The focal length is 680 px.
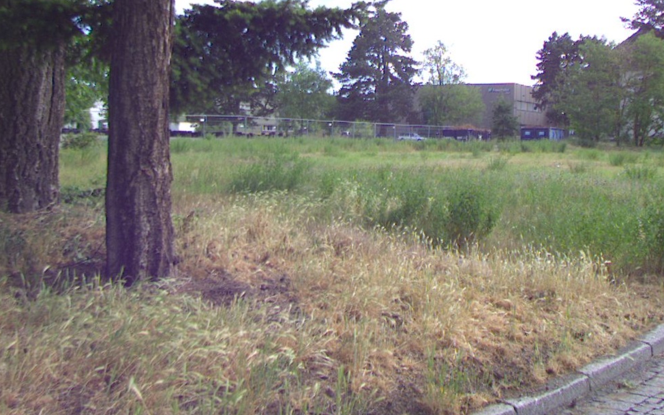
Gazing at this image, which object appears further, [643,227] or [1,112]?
[643,227]

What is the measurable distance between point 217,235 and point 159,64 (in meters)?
1.90

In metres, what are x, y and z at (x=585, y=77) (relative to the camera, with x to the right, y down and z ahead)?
(22.69, -11.24, 60.29)

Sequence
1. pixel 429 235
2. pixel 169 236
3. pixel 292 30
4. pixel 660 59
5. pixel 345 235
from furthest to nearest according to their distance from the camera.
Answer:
pixel 660 59, pixel 429 235, pixel 345 235, pixel 169 236, pixel 292 30

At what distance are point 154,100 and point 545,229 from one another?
588cm

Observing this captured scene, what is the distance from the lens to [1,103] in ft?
20.4

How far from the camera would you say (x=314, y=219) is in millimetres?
9121

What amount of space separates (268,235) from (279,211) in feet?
7.53

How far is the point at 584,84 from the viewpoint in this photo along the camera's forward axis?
59.6 metres

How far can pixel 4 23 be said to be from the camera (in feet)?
16.6

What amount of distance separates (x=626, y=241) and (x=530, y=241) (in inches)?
77.3

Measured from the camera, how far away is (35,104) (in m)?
6.34

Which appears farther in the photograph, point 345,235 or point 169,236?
point 345,235

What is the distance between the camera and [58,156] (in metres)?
6.89

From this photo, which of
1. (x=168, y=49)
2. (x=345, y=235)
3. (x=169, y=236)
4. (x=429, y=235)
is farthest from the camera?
(x=429, y=235)

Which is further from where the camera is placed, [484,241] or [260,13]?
[484,241]

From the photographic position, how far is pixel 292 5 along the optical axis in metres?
5.04

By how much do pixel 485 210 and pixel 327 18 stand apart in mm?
4733

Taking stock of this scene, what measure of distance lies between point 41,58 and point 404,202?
197 inches

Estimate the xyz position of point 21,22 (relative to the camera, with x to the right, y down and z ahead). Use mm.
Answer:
(-2383, -1361, 5023)

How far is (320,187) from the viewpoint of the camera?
10280 millimetres

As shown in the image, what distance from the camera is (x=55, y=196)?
6715 mm

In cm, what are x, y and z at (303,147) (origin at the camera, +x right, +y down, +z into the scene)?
(-154, -303, 3519)
